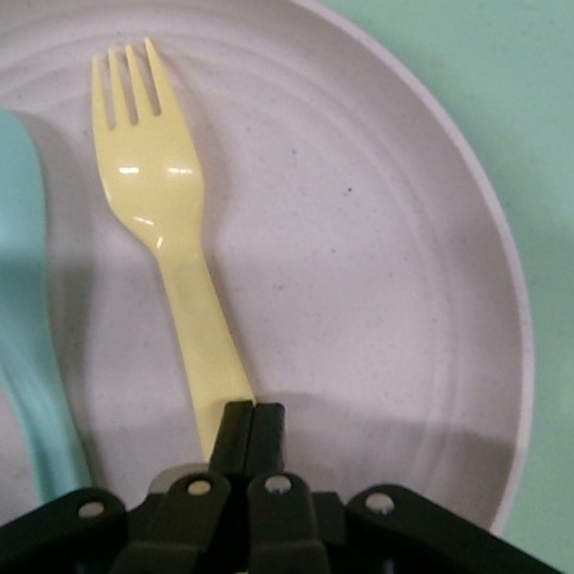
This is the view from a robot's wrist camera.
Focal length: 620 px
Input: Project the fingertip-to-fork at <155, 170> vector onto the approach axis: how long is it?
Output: 1.0 cm
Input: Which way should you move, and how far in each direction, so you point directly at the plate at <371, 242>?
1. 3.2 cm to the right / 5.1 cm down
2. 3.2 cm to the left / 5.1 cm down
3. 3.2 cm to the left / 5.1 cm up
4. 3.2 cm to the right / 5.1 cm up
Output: 4
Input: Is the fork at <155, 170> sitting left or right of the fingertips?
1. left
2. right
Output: 1
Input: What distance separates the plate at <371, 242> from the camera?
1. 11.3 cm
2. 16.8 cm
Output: 2
